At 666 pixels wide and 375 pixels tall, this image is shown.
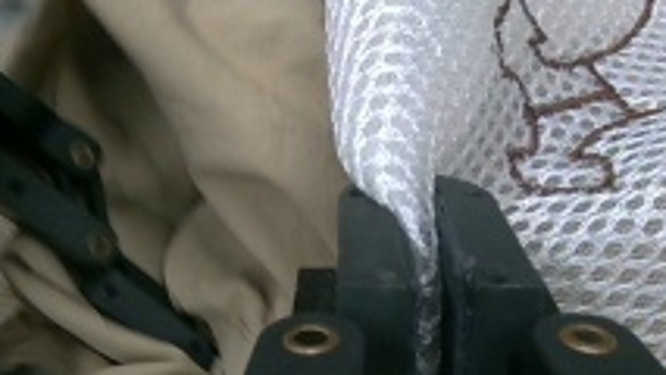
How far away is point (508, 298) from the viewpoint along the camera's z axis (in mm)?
75

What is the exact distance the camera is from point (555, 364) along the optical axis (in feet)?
0.21

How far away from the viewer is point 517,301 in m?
0.07

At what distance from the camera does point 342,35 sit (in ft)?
0.38

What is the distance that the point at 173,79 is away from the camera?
16.2cm

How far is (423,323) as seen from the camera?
0.09m

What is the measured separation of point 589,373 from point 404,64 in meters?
0.06

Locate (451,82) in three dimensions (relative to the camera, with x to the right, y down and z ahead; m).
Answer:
(0.020, -0.018, 0.117)

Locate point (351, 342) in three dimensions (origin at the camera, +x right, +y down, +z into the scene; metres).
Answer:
(0.002, 0.016, 0.069)

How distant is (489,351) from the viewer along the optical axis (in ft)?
0.25

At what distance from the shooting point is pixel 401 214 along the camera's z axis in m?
0.09

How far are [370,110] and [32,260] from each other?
11.8cm

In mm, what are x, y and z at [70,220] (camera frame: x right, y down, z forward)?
(-65, 8, 171)

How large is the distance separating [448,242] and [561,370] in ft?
0.09

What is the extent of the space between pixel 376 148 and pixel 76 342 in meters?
0.12

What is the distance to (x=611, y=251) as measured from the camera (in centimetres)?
10.8
